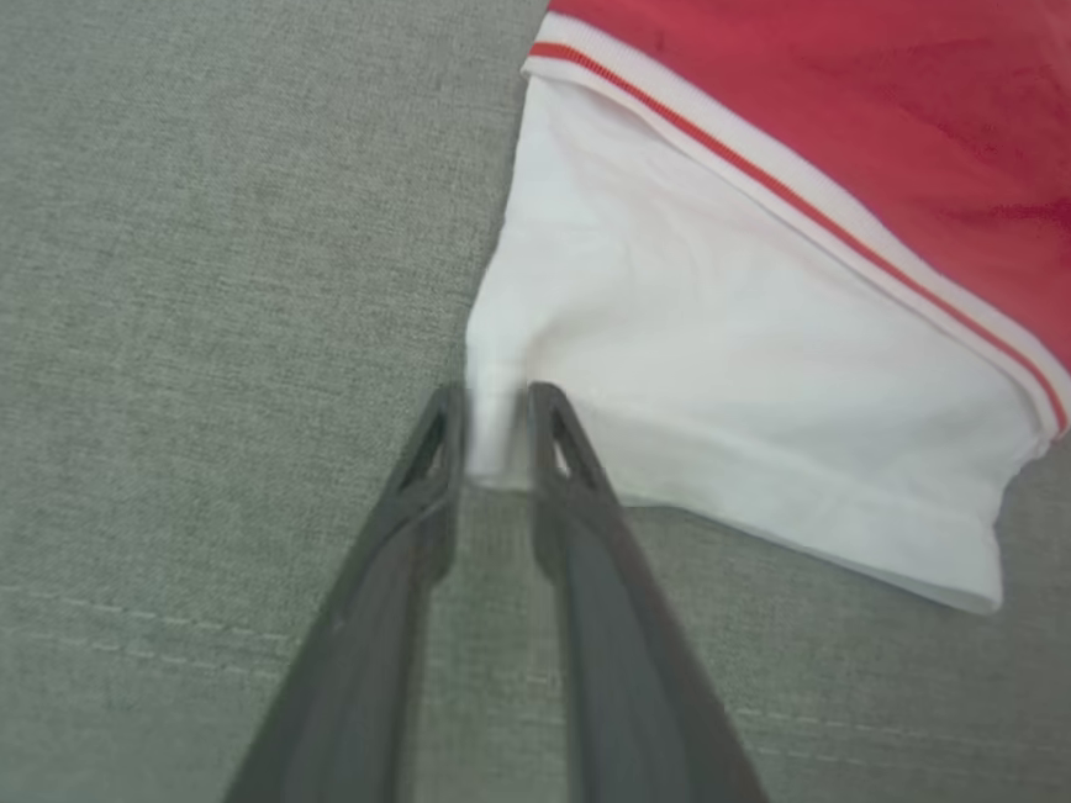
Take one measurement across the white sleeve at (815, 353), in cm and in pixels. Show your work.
Real size ≈ 13.8 cm
Edge pixels: (487, 269), (1033, 410)
Size in the image = sqrt((1033 - 487)^2 + (410 - 269)^2) = 564 px
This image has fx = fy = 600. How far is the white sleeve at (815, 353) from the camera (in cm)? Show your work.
Distance = focal length * real size / size in the image = 600 * 13.8 / 564 = 14.7 cm
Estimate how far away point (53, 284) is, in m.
0.13
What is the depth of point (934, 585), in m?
0.13
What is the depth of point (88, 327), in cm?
12.7
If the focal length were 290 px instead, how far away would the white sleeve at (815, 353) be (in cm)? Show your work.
Distance = focal length * real size / size in the image = 290 * 13.8 / 564 = 7.1 cm
